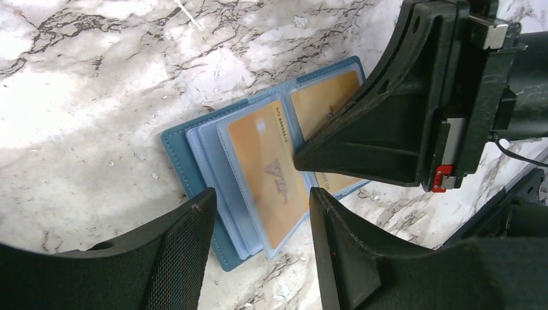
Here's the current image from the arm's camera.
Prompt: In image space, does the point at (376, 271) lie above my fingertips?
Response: no

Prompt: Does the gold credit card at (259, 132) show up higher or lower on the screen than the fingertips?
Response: higher

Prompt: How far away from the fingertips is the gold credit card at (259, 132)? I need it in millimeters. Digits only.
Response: 47

